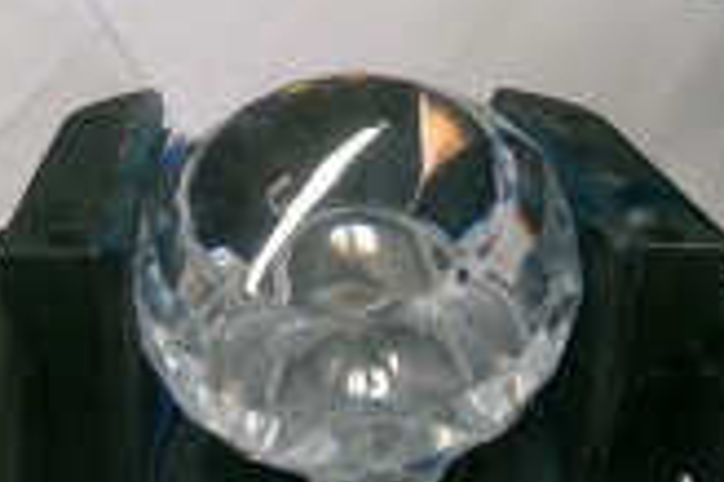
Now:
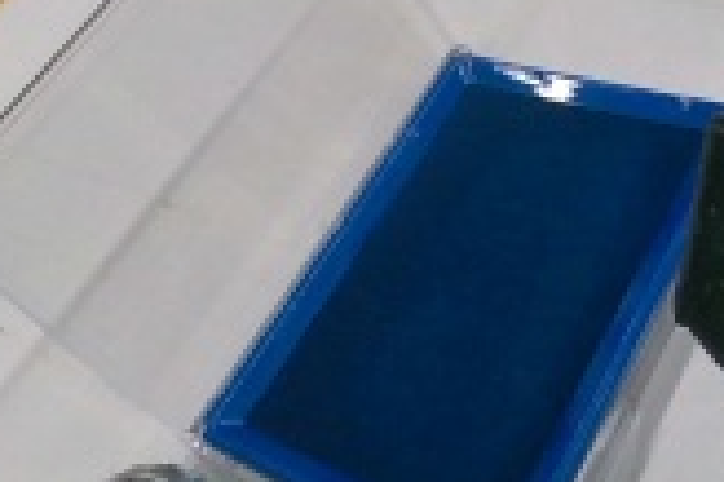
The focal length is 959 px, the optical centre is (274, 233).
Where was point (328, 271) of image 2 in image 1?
hidden
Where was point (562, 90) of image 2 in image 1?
hidden
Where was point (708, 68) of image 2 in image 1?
hidden
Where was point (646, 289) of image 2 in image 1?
hidden
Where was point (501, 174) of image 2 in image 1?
hidden
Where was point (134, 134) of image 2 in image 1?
out of view
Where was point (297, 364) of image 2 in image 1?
out of view
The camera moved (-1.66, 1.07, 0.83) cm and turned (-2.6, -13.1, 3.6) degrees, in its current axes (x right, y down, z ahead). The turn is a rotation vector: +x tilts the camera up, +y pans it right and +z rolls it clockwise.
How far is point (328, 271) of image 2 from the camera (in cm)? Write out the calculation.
Same point in image 1: hidden, so can't triangulate
Depth: about 24.4 cm
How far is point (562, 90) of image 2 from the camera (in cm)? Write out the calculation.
Same point in image 1: hidden, so can't triangulate
Depth: about 25.5 cm
